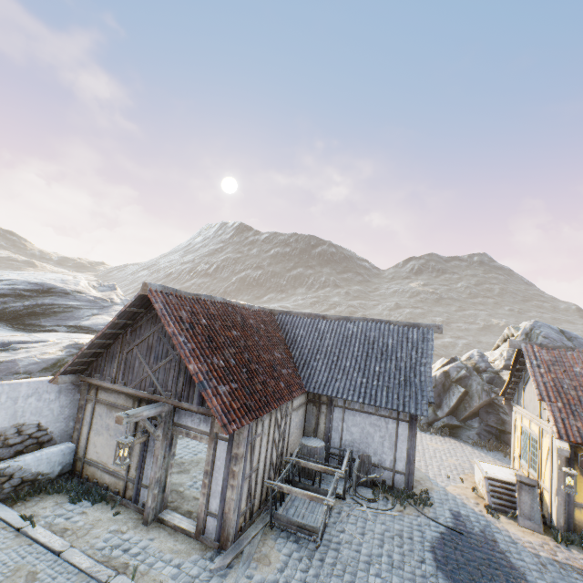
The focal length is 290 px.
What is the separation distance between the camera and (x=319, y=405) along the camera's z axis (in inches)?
463

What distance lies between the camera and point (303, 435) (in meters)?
11.7

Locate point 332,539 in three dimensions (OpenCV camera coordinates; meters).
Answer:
(1.08, 6.49, 7.62)

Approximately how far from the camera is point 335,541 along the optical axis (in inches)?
298

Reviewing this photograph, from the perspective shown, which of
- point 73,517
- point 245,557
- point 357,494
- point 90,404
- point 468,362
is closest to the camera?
point 245,557

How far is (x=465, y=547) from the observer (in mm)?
7918

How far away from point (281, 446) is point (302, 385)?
232 cm

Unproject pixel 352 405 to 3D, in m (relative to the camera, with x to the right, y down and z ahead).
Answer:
(2.36, 4.45, 11.34)

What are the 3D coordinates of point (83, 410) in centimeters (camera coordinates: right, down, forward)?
(-644, 368, 902)

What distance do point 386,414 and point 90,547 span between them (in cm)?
921

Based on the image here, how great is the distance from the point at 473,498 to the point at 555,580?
3.39 metres

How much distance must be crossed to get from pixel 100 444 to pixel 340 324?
963 cm

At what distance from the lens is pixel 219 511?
6977mm

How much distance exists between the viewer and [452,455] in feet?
47.2

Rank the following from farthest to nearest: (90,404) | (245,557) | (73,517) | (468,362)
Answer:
(468,362) > (90,404) > (73,517) > (245,557)

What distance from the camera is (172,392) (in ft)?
25.0

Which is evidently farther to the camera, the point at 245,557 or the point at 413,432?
the point at 413,432

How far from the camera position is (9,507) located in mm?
7301

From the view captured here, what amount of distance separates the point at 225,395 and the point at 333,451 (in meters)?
6.55

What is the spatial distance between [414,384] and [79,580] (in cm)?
1007

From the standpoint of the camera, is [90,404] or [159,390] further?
[90,404]

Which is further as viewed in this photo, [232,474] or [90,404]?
[90,404]

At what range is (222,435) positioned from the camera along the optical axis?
286 inches
